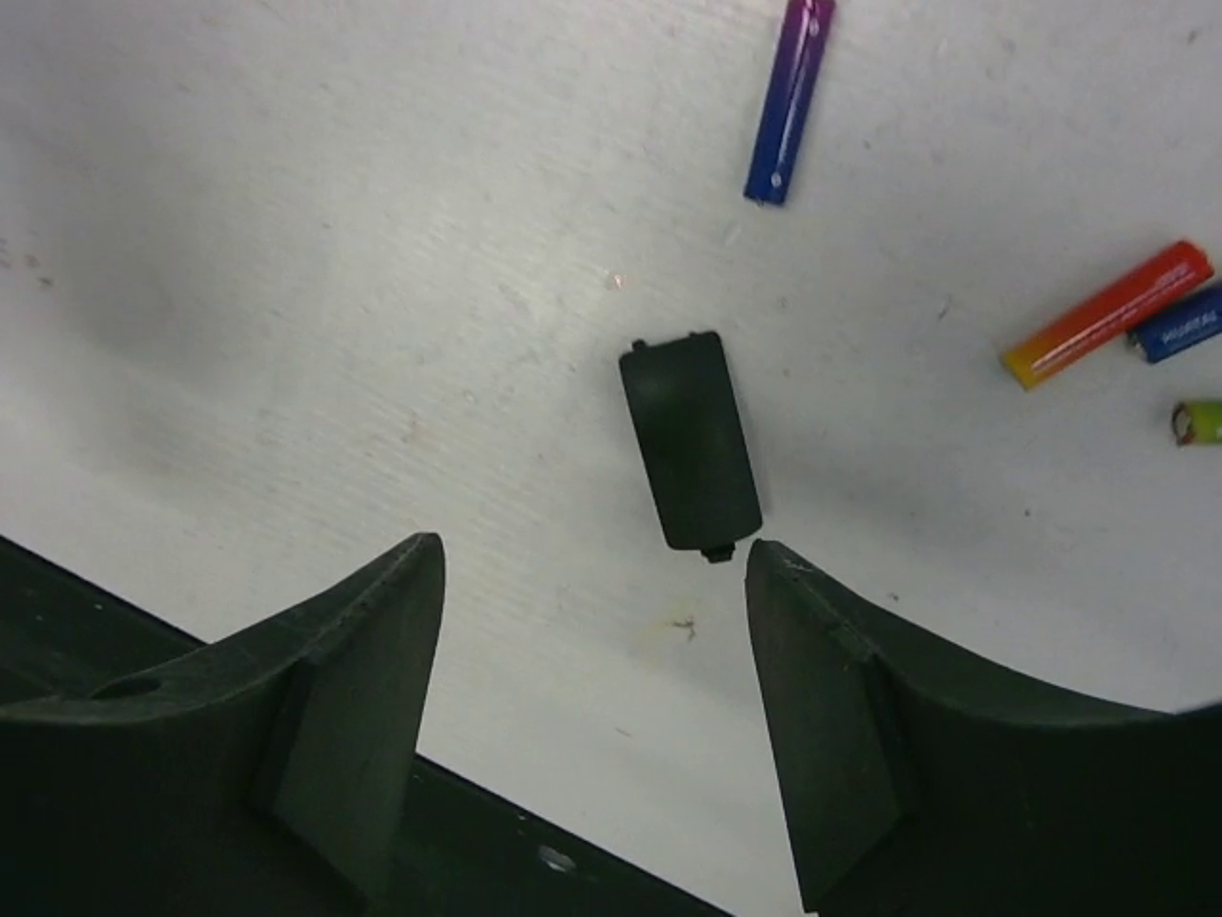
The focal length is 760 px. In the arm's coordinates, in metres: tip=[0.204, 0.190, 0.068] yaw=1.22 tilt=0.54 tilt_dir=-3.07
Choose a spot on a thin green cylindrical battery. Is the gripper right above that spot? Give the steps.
Thin green cylindrical battery: pixel (1194, 419)
Going straight down, the gripper lands at: (645, 451)
Error right in the image ≈ 0.125 m
Error up in the image ≈ 0.018 m
Image right, in the arm's axes = (cos(yaw), sin(yaw)) = (cos(1.22), sin(1.22)) = (0.344, 0.939)
Image up, in the arm's axes = (-sin(yaw), cos(yaw)) = (-0.939, 0.344)
Move = error right × image right + error up × image up = 0.125 × (0.344, 0.939) + 0.018 × (-0.939, 0.344) = (0.026, 0.124) m
Goal = tip + move = (0.204, 0.190) + (0.026, 0.124) = (0.230, 0.314) m
Length of the move = √(0.026² + 0.124²) = 0.127 m
Lined up (within 0.02 m)? 0.127 ≥ 0.02, so no
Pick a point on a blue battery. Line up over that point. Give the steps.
Blue battery: pixel (1190, 323)
Going straight down, the gripper lands at: (645, 451)
Error right in the image ≈ 0.118 m
Error up in the image ≈ 0.040 m
Image right, in the arm's axes = (cos(yaw), sin(yaw)) = (cos(1.22), sin(1.22)) = (0.344, 0.939)
Image up, in the arm's axes = (-sin(yaw), cos(yaw)) = (-0.939, 0.344)
Move = error right × image right + error up × image up = 0.118 × (0.344, 0.939) + 0.040 × (-0.939, 0.344) = (0.003, 0.125) m
Goal = tip + move = (0.204, 0.190) + (0.003, 0.125) = (0.207, 0.315) m
Length of the move = √(0.003² + 0.125²) = 0.125 m
Lined up before moving (within 0.02 m)? 0.125 ≥ 0.02, so no
